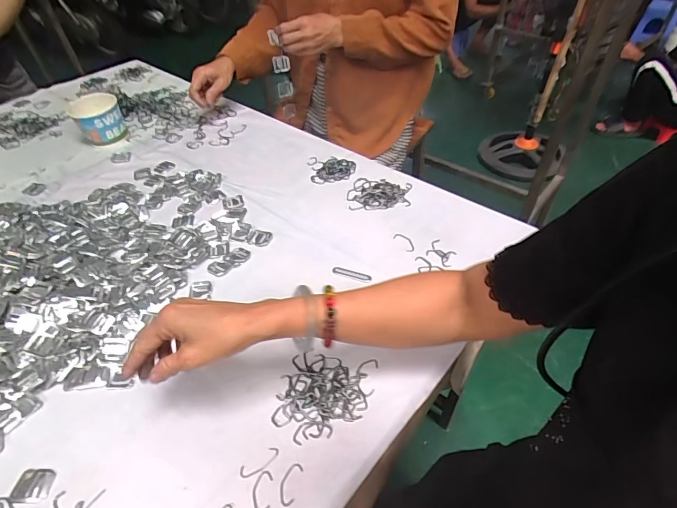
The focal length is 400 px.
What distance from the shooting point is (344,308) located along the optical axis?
1.212 feet

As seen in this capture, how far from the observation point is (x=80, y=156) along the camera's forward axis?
33.46 inches

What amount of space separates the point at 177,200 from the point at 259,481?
1.633 feet

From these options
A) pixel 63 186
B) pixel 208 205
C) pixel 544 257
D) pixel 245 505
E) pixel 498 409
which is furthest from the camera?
pixel 498 409

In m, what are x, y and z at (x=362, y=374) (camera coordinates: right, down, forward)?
(0.029, 0.142, 0.457)

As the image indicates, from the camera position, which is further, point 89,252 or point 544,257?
point 89,252

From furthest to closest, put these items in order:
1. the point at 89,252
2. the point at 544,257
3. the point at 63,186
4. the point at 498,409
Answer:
the point at 498,409
the point at 63,186
the point at 89,252
the point at 544,257

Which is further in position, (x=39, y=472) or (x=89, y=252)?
(x=89, y=252)

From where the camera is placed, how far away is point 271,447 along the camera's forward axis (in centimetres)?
40.6

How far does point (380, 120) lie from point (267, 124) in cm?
27.6

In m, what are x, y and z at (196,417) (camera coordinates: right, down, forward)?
(-0.156, 0.180, 0.433)

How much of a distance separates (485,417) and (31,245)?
1.156 meters

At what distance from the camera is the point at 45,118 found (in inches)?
38.08

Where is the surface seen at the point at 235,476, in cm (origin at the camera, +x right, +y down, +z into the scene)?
(-10.2, 22.2, 38.8)

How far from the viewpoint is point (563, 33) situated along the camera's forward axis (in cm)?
180.8

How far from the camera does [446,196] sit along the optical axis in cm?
69.3

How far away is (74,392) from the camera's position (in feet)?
1.525

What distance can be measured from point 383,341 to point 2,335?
0.470 meters

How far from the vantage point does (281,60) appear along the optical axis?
33.08 inches

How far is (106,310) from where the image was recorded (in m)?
0.527

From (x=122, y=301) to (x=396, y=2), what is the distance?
821mm

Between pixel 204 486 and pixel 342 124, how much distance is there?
0.800 metres
